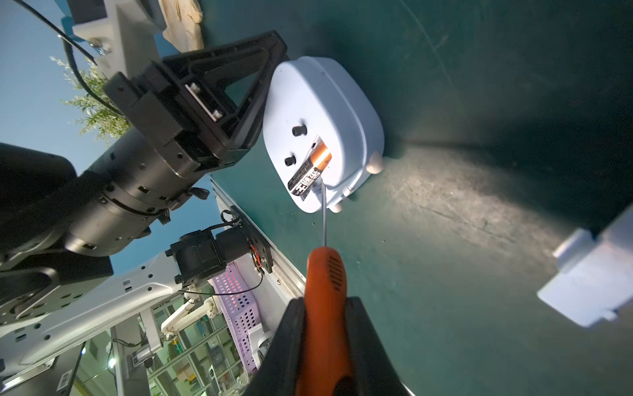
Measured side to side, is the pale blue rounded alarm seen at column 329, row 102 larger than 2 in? yes
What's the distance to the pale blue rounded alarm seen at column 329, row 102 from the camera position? I'd estimate 12.9 cm.
